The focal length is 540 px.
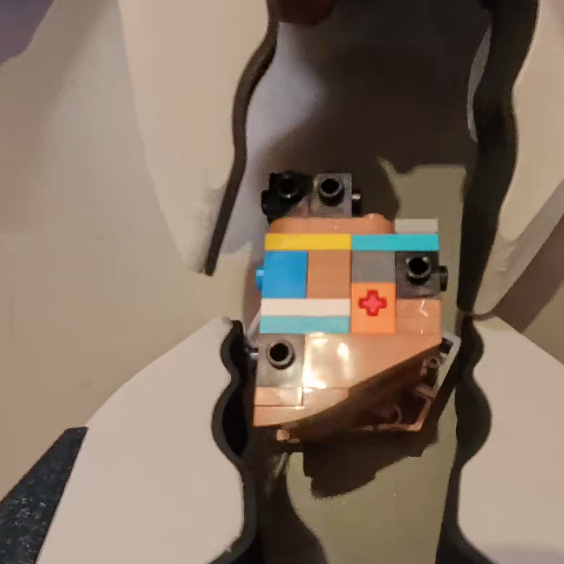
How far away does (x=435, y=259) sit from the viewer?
3.78 inches

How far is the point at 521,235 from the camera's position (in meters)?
0.10

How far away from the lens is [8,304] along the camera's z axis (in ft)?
0.55

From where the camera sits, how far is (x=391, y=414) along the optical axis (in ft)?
0.38

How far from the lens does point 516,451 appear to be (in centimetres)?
7.8

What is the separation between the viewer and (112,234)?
171 mm

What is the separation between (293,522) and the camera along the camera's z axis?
0.13m
